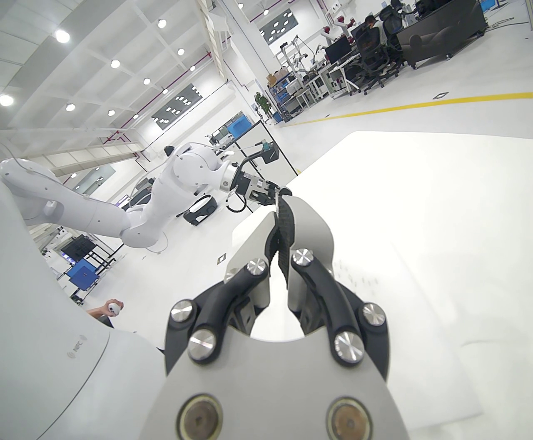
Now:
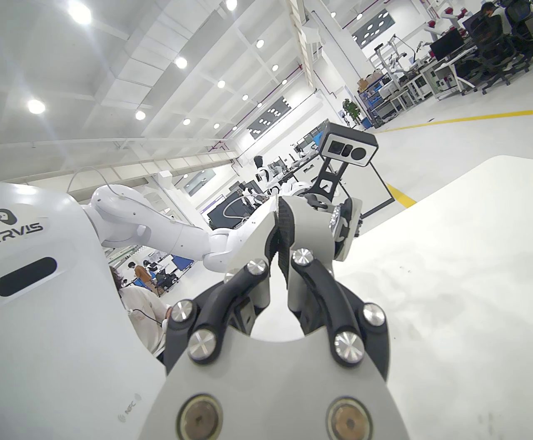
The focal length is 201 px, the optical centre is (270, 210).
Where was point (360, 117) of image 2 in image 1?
[272, 111]
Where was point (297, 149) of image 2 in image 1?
[212, 140]
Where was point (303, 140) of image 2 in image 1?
[218, 132]
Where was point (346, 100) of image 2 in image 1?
[258, 93]
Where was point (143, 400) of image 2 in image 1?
[89, 340]
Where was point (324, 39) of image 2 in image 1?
[232, 30]
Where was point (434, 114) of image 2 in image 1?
[330, 111]
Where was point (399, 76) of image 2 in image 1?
[302, 75]
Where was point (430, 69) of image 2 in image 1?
[326, 71]
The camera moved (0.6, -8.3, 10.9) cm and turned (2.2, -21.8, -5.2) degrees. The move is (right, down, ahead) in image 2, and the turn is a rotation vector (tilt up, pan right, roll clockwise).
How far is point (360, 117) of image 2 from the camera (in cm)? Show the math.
Match in image 1: (272, 111)
Lens distortion: small
Corrected for the turn = (272, 111) rotated by (-2.2, 21.8, 5.2) degrees = (362, 116)
Parallax in x = 362 − 360 = 2 px, too small to triangulate
Depth by eye ≈ 611.9 cm
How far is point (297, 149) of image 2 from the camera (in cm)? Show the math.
Match in image 1: (212, 140)
Lens distortion: small
Corrected for the turn = (212, 140) rotated by (-2.2, 21.8, 5.2) degrees = (296, 149)
Parallax in x = 296 − 297 = -1 px, too small to triangulate
Depth by eye ≈ 580.4 cm
